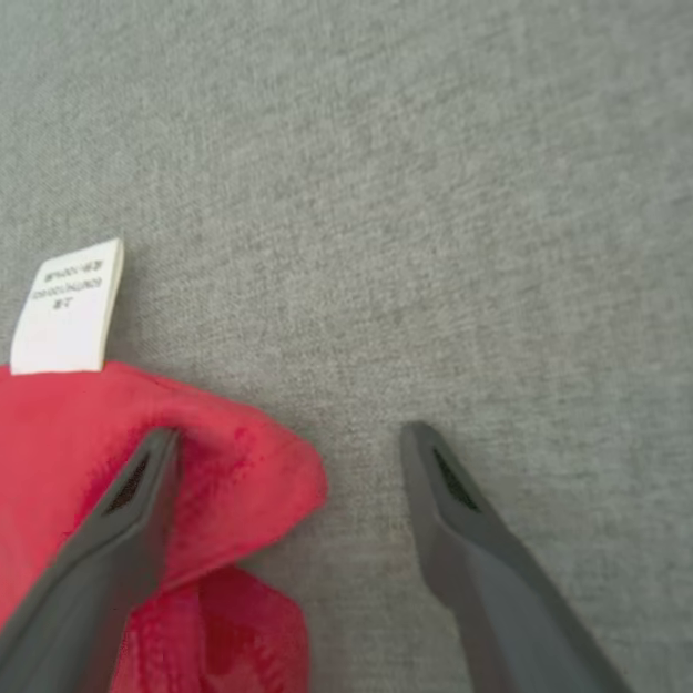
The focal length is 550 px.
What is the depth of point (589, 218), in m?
0.085
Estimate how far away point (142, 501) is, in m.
0.087
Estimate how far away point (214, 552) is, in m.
0.103
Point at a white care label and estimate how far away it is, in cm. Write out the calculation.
Pixel: (64, 319)
Edge pixels: (54, 371), (77, 251)
Apparent size = sqrt((77 - 54)^2 + (371 - 251)^2) = 122 px
True size ≈ 3.0 cm
Distance from the camera = focal length * true size / apparent size = 550 * 3.0 / 122 = 13.5 cm
